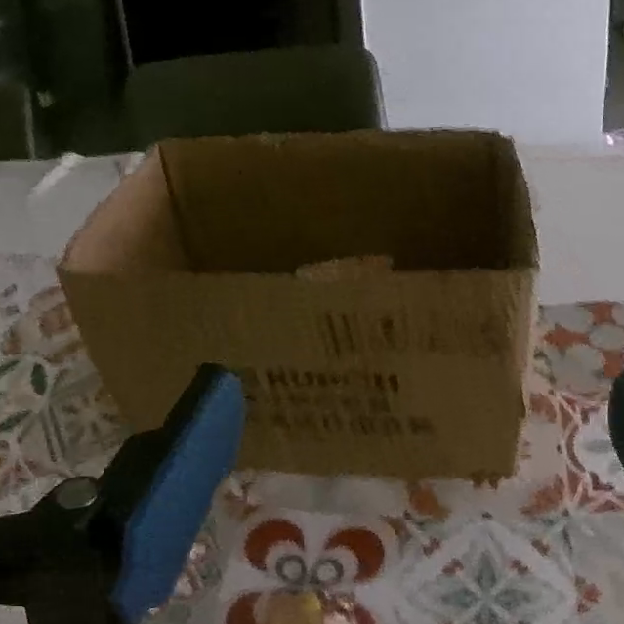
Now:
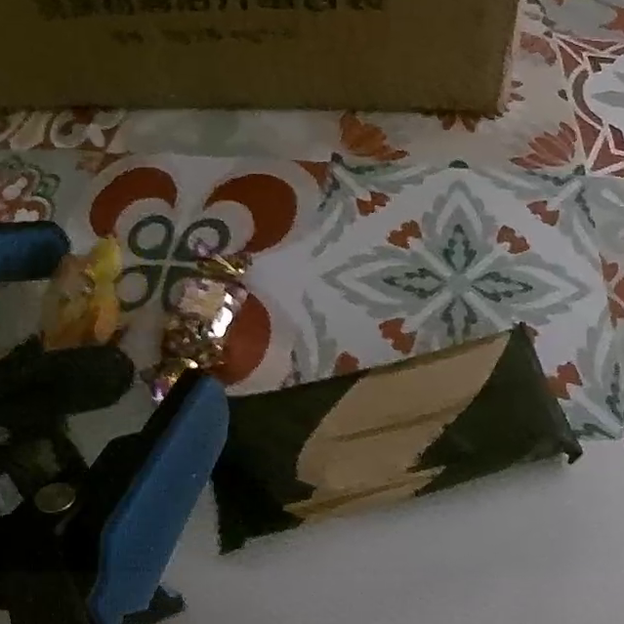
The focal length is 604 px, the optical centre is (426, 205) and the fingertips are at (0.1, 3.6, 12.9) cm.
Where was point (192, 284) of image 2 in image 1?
[327, 618]
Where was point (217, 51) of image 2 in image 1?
[320, 445]
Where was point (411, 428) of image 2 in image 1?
out of view
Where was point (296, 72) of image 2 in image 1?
[376, 459]
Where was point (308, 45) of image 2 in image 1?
[384, 447]
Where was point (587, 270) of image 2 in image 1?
[565, 584]
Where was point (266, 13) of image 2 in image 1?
[356, 434]
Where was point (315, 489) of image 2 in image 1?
out of view
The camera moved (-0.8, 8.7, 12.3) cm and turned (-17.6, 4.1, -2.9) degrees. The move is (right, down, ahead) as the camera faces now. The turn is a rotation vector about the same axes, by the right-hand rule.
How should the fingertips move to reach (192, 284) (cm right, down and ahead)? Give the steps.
Match in image 1: (327, 618)
Lens distortion: too large to triangulate
Estimated depth ≈ 15.2 cm
Right of the camera ≈ -6.3 cm
Down from the camera ≈ 2.1 cm
Offset = (right, down, depth) − fingertips = (-6.3, 2.1, 15.2) − (0.1, 3.6, 12.9) = (-6.4, -1.5, 2.3) cm
Between the fingers? no
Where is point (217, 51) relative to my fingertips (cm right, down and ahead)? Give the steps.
Match in image 1: (320, 445)
Lens distortion: too large to triangulate
Estimated depth ≈ 20.5 cm
Right of the camera ≈ -7.6 cm
Down from the camera ≈ -5.6 cm
Offset = (right, down, depth) − fingertips = (-7.6, -5.6, 20.5) − (0.1, 3.6, 12.9) = (-7.7, -9.2, 7.6) cm
Between the fingers? no
